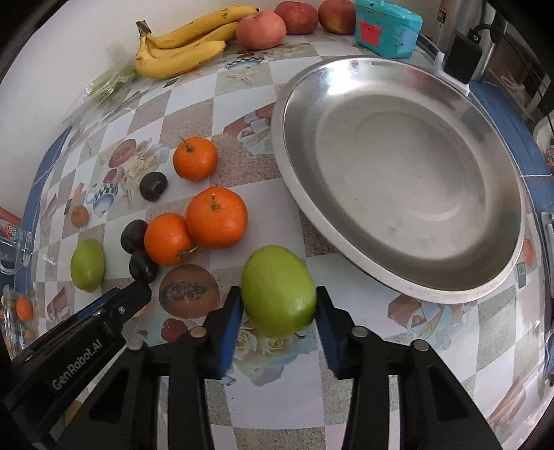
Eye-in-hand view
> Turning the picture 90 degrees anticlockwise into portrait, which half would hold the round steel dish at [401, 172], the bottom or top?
Top.
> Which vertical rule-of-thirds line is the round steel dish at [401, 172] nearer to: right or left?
Right.
